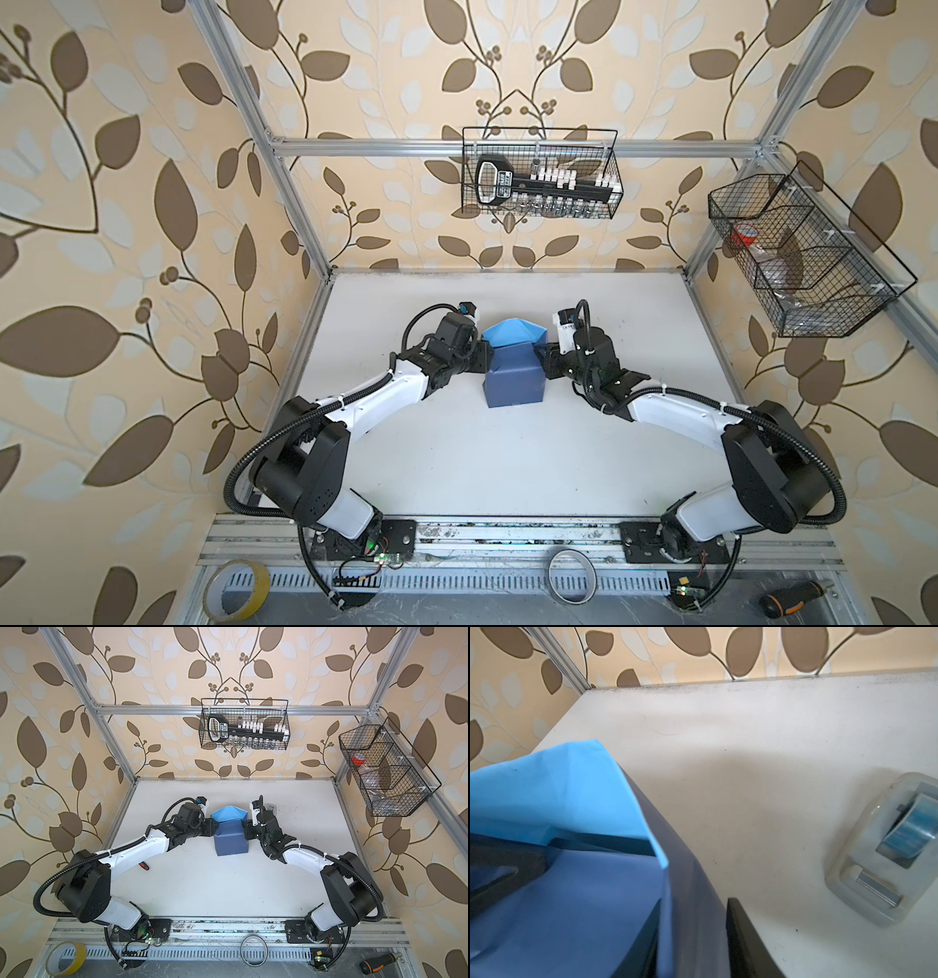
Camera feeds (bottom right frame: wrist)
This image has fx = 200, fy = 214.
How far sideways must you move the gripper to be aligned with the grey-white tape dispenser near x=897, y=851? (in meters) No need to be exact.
right 0.16 m
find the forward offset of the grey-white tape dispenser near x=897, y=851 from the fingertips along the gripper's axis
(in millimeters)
61 mm
